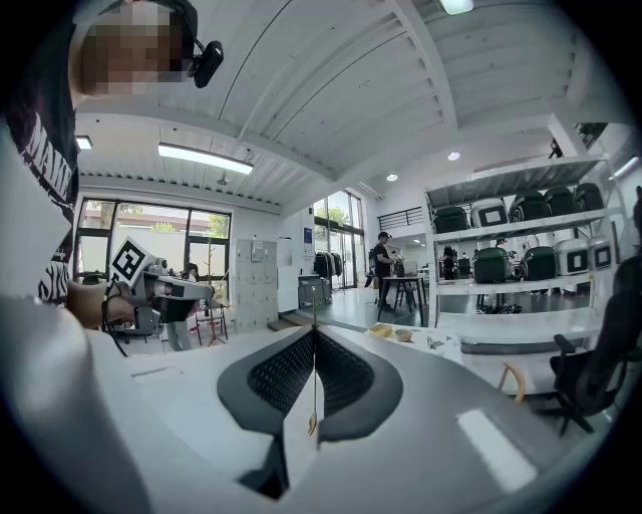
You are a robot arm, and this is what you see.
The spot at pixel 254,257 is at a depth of 2.9 metres.
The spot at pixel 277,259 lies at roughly 3.3 metres from the camera.
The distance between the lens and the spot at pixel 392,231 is 6.8 metres.
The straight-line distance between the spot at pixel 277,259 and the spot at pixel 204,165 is 2.3 metres.
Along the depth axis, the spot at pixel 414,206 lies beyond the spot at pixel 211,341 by 4.1 metres.
